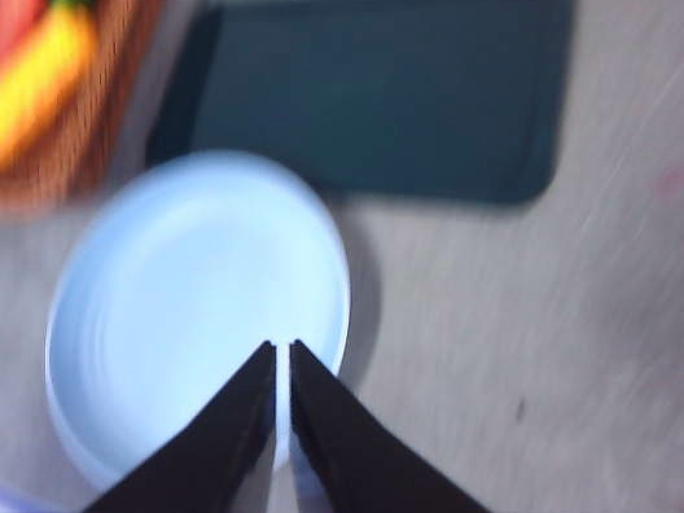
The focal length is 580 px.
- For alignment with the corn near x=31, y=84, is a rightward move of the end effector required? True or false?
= False
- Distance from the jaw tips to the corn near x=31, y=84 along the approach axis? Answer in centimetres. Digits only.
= 35.3
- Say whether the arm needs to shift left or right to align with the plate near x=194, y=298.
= left
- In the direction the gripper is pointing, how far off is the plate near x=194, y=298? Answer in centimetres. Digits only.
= 22.0
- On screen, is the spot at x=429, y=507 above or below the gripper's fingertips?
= Below
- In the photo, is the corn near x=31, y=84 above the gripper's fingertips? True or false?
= True
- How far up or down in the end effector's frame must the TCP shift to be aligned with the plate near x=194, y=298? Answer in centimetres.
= 10.9 down
